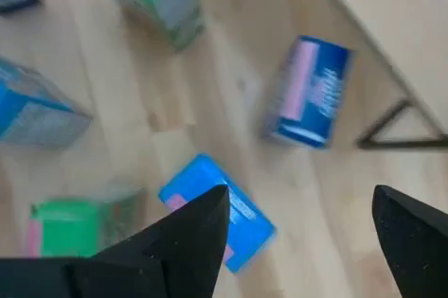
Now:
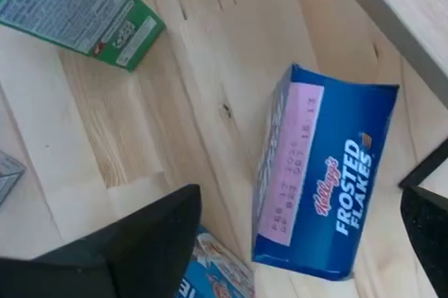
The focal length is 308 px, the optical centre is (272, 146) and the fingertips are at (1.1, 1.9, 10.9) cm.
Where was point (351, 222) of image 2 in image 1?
[327, 110]
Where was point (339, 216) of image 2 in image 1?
[322, 105]
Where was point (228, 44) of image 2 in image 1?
[244, 43]
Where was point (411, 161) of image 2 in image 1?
[362, 124]
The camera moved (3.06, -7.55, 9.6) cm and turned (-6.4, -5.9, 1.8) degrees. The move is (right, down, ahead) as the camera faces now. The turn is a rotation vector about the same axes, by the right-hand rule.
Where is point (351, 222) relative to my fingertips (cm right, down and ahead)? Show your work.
In image 1: (327, 110)
Lens distortion: small
Corrected for the turn = (327, 110) rotated by (6.4, 5.9, -1.8) degrees = (360, 71)
Disparity in y = 71 - 222 = -151 px
Pixels from centre = 71 - 146 = -75 px
Depth = (focal length * move down - pixels from centre * move ahead) / disparity = (308 * (-7.55) - (-75) * 9.6) / (-151) = (-2325.4 - (-720)) / (-151) = -1605.4 / (-151) = 10.6 cm
Right of the camera = (x - centre x) * depth / focal length = (351 - 272) * 10.6 / 308 = 2.7 cm
Down from the camera = (y - centre y) * depth / focal length = (222 - 146) * 10.6 / 308 = 2.6 cm
From the fingertips = (right, down, depth) - fingertips = (2.7, 2.6, 10.6) - (1.1, 1.9, 10.9) = (1.6, 0.7, -0.3) cm
Between the fingers? yes
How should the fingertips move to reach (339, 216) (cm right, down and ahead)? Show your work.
In image 1: (322, 105)
Lens distortion: small
Corrected for the turn = (322, 105) rotated by (6.4, 5.9, -1.8) degrees = (355, 66)
Disparity in y = 66 - 216 = -150 px
Pixels from centre = 66 - 146 = -80 px
Depth = (focal length * move down - pixels from centre * move ahead) / disparity = (308 * (-7.55) - (-80) * 9.6) / (-150) = (-2325.4 - (-768)) / (-150) = -1557.4 / (-150) = 10.4 cm
Right of the camera = (x - centre x) * depth / focal length = (339 - 272) * 10.4 / 308 = 2.3 cm
Down from the camera = (y - centre y) * depth / focal length = (216 - 146) * 10.4 / 308 = 2.4 cm
From the fingertips = (right, down, depth) - fingertips = (2.3, 2.4, 10.4) - (1.1, 1.9, 10.9) = (1.2, 0.5, -0.5) cm
Between the fingers? yes
